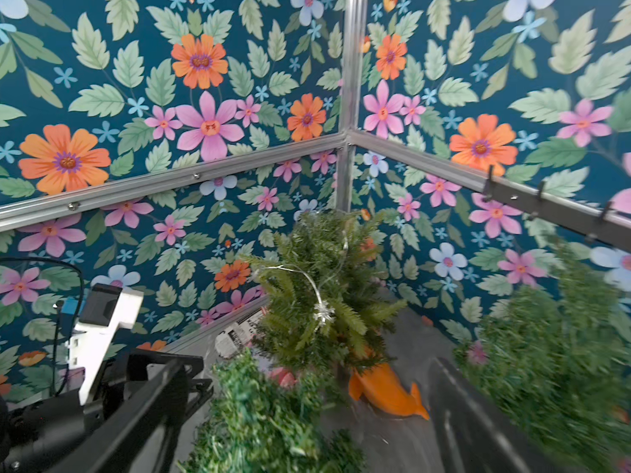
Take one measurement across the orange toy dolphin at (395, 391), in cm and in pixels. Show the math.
Physical size ≈ 14.8 cm
Edge pixels: (351, 374), (420, 401)
Apparent size = √((420 - 351)² + (401 - 374)²) = 74 px
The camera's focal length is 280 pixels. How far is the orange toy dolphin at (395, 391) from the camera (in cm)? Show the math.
Depth = focal length · physical size / apparent size = 280 · 14.8 / 74 = 56.0 cm
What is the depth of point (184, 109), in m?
0.554
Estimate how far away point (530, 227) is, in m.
0.516
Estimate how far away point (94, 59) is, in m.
0.450
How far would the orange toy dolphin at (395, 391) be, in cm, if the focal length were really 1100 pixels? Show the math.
Depth = focal length · physical size / apparent size = 1100 · 14.8 / 74 = 220.0 cm
